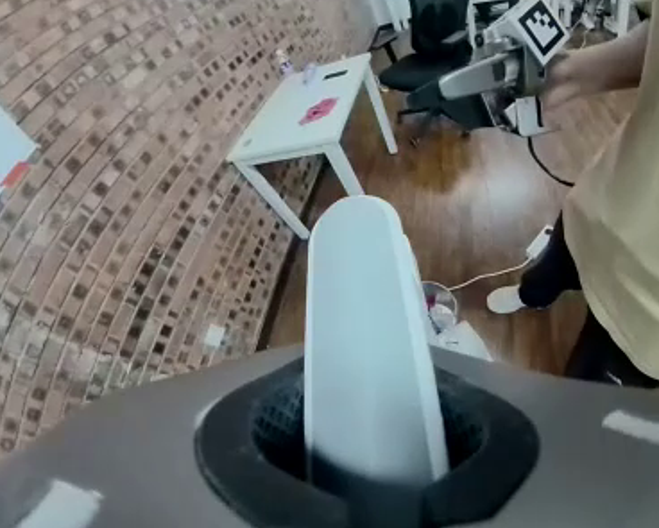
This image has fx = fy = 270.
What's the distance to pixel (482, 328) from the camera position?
109 cm
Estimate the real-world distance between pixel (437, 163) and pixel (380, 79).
70 cm
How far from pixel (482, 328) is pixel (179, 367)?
128 cm
